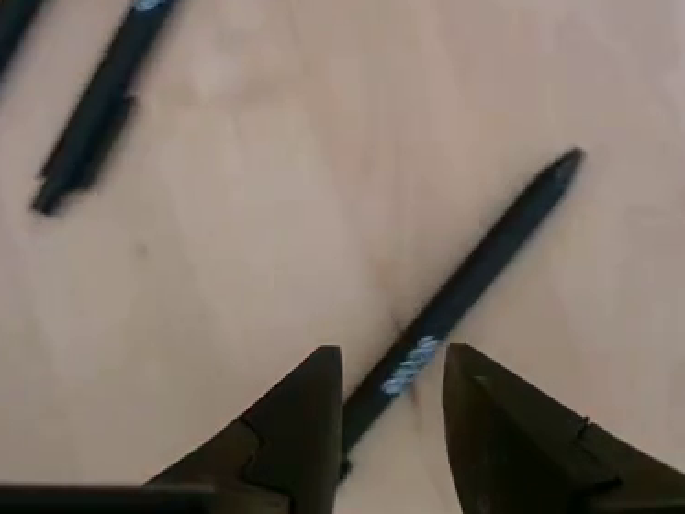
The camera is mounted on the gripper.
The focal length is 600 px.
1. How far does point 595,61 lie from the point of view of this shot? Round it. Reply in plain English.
It's 16 cm away.
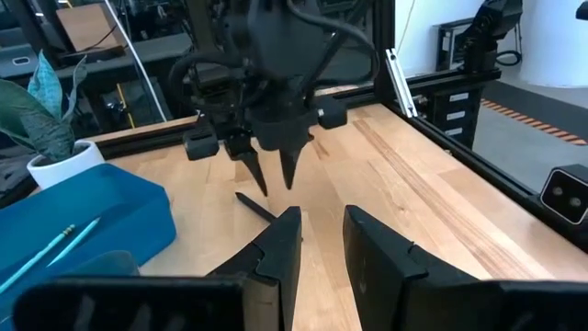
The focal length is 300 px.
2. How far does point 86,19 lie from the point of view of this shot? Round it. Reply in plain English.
It's 100 cm away.
